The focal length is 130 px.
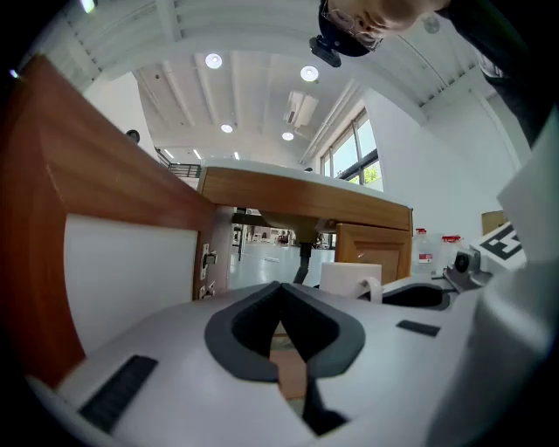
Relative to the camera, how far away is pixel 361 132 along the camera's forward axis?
3252mm

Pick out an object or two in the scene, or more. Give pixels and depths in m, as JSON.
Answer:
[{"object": "dark drain pipe", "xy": [303, 262], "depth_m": 0.399}]

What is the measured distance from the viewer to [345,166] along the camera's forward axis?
4090 mm

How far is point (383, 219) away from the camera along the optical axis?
0.27m

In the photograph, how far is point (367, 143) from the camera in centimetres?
302.3

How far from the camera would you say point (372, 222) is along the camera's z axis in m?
0.27

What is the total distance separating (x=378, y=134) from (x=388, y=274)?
11.544 feet

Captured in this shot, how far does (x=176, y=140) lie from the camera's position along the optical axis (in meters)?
5.14

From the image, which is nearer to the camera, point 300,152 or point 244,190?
point 244,190

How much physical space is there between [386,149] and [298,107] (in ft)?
12.08

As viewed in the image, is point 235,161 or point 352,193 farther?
point 352,193

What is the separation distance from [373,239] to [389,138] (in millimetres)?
3226

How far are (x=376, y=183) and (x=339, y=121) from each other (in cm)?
288.7

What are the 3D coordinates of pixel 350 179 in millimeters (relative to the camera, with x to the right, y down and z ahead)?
(2289, -1331, 3764)

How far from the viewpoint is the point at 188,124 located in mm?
5073

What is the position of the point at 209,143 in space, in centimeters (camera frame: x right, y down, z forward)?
(-349.3, -392.4, 561.8)

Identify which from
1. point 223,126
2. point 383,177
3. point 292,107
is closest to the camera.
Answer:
point 383,177

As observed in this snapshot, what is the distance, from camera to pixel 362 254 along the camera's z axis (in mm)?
250
